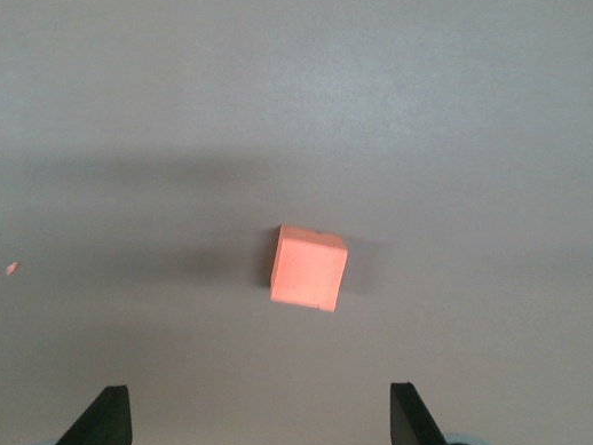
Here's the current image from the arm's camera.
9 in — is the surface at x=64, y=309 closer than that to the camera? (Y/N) N
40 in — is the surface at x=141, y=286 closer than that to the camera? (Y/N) Y
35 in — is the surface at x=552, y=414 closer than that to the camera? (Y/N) Y
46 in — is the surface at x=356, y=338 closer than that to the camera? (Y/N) Y
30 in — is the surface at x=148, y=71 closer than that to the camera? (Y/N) Y
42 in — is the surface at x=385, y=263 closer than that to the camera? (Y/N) Y
